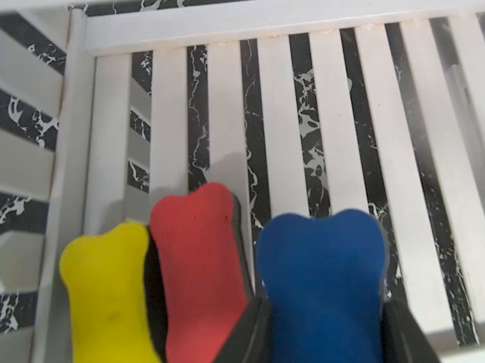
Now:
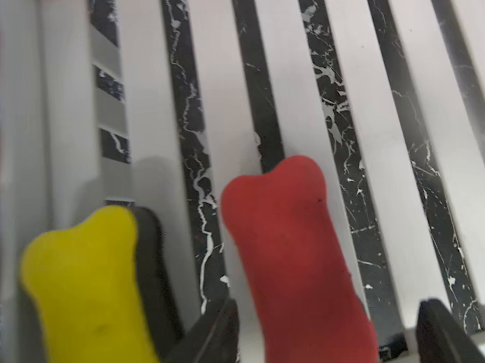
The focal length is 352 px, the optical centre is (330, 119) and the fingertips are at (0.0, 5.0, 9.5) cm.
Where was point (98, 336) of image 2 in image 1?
[110, 321]
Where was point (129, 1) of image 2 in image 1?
[163, 63]
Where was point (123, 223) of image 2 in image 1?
[138, 237]
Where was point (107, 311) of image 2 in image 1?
[119, 302]
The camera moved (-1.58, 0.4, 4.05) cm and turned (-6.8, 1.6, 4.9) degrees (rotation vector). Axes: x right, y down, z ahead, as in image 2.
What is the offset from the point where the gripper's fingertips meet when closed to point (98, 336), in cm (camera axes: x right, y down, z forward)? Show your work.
Match in image 1: (110, 321)
Lens distortion: small
Corrected for the turn = (110, 321) rotated by (6.8, -1.6, -4.9) degrees = (126, 289)
Disparity in y = 289 - 336 = -47 px
Pixels from centre = 289 - 119 = 170 px
Depth = (focal length · move down - pixels from centre · move ahead) / disparity = (352 · 0.4 - 170 · 4.05) / (-47) = (140.8 - 688.5) / (-47) = -547.7 / (-47) = 11.7 cm
Right of the camera ≈ -7.8 cm
Down from the camera ≈ 6.8 cm
Offset = (right, down, depth) - fingertips = (-7.8, 6.8, 11.7) - (0.0, 5.0, 9.5) = (-7.8, 1.8, 2.2) cm
Between the fingers? no
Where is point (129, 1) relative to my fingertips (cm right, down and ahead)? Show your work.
Match in image 1: (163, 63)
Lens distortion: small, but non-square pixels can throw off triangulation
Depth by eye ≈ 15.7 cm
Right of the camera ≈ -9.0 cm
Down from the camera ≈ -5.0 cm
Offset = (right, down, depth) - fingertips = (-9.0, -5.0, 15.7) - (0.0, 5.0, 9.5) = (-9.0, -10.0, 6.2) cm
Between the fingers? no
